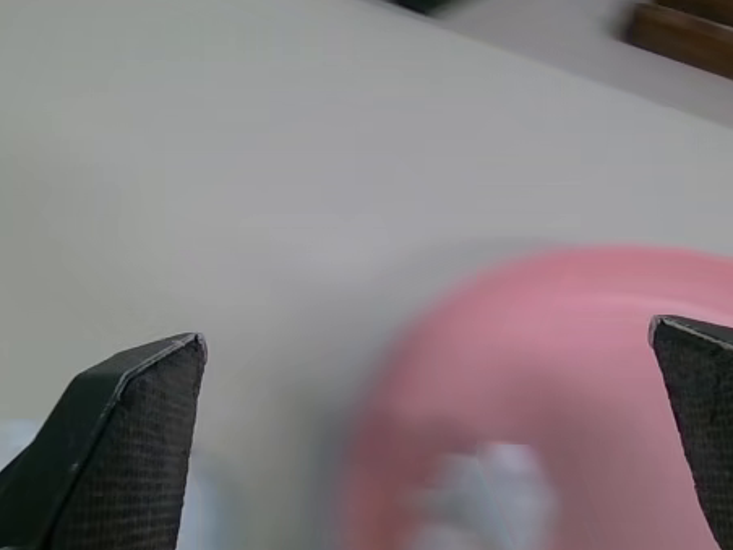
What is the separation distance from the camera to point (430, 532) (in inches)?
5.79

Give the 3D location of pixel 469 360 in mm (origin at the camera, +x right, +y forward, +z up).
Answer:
(30, 182, -25)

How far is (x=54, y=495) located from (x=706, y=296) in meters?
0.220

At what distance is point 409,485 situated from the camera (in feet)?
0.508

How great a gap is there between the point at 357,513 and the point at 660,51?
0.414m

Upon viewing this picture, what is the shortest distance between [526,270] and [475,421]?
0.065 metres

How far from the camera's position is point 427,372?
0.181 m

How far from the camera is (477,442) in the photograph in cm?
16.2

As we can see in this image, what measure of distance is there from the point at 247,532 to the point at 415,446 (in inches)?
1.86

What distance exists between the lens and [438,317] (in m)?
0.195

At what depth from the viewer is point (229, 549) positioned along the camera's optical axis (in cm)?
13.8

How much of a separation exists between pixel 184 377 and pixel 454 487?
0.292ft

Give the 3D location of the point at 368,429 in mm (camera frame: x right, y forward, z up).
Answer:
(1, 164, -40)

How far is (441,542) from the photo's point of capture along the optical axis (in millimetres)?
146

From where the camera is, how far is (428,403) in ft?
0.567

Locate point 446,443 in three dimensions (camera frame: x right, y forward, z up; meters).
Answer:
(0.021, 0.164, -0.044)

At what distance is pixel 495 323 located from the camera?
193 millimetres

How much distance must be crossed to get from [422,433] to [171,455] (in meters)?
0.093
